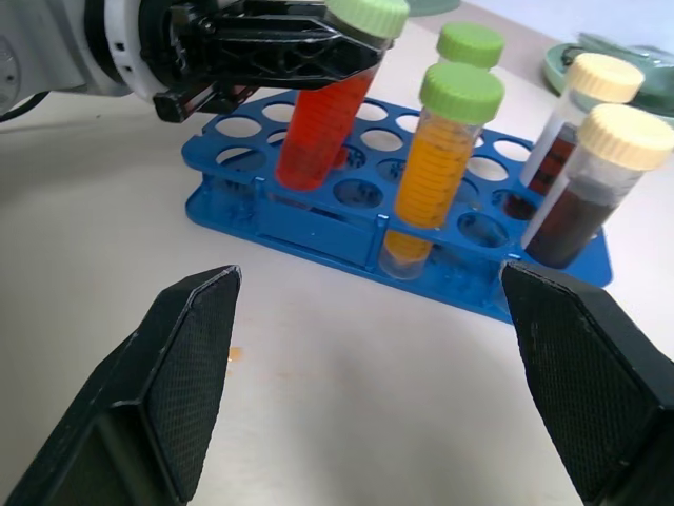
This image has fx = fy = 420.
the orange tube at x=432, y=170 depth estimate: 19.5 cm.
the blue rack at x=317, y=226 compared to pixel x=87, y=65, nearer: Pixel x=87, y=65.
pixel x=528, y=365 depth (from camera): 8.7 cm.
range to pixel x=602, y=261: 21.8 cm.
